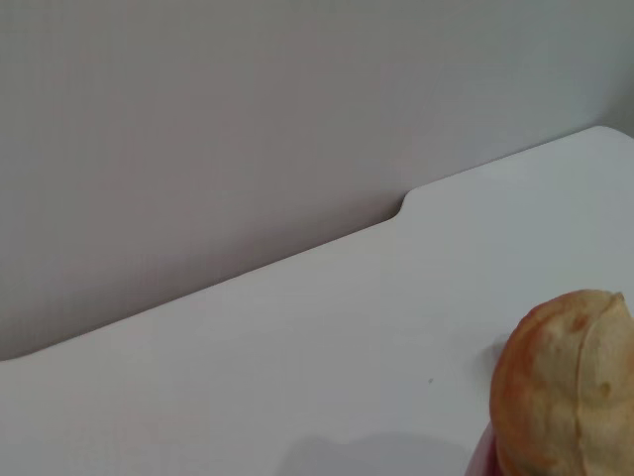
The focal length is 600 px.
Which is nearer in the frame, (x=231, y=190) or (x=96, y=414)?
(x=96, y=414)

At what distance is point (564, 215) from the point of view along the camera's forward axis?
571 millimetres

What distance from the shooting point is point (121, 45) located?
0.955ft

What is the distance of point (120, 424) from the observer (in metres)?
0.315

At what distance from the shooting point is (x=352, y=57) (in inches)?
15.76

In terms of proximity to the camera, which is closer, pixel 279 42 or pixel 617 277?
pixel 279 42

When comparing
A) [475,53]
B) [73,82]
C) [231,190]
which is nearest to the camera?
[73,82]

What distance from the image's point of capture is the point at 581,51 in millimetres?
617

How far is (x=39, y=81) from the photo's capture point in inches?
10.87

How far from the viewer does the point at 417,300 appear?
1.426 feet

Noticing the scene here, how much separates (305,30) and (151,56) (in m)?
0.100

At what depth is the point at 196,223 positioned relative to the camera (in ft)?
1.308

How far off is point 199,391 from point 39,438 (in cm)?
8.3

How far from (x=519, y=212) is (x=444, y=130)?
108 mm

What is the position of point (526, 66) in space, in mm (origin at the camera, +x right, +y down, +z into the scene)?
(199, -160, 562)

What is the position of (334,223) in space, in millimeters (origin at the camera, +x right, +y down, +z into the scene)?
(20, -14, 507)

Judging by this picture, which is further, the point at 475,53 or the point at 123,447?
the point at 475,53

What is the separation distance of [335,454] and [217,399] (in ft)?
0.234

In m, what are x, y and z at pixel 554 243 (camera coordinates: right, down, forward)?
(0.212, 0.003, 0.530)

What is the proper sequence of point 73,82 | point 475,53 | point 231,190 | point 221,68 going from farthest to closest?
point 475,53 > point 231,190 > point 221,68 > point 73,82

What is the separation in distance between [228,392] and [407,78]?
0.864 feet

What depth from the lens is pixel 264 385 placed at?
1.153 ft

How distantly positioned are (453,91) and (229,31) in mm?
243
